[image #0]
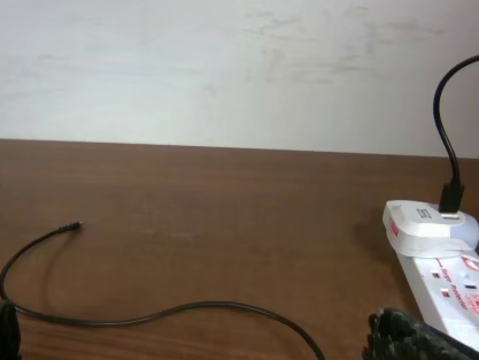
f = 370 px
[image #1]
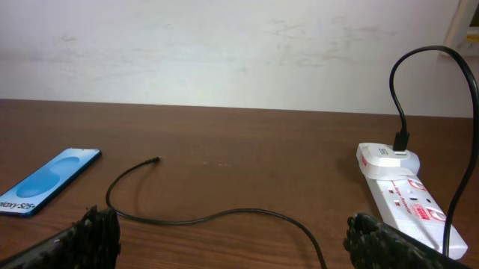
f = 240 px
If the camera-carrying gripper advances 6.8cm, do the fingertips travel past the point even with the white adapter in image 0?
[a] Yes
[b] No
b
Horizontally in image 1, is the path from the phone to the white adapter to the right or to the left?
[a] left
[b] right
b
